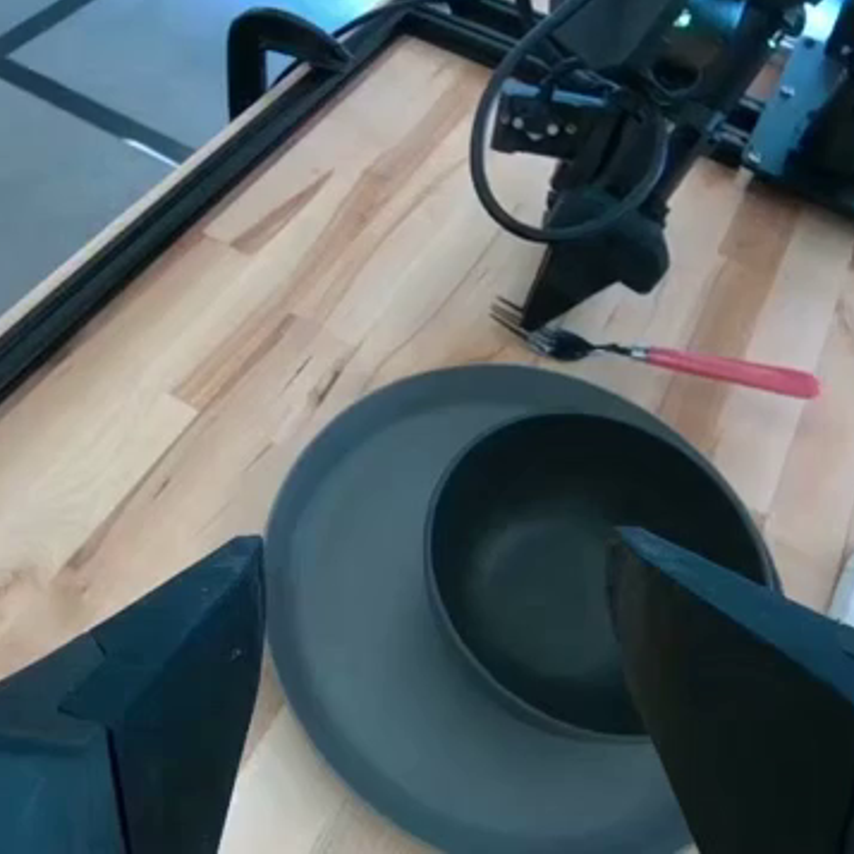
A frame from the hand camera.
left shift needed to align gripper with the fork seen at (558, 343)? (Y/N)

N

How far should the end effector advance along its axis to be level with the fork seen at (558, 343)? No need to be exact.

38 centimeters

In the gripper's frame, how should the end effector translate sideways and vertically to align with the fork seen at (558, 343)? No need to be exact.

right 11 centimeters and down 6 centimeters

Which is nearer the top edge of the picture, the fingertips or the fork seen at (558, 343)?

the fork seen at (558, 343)

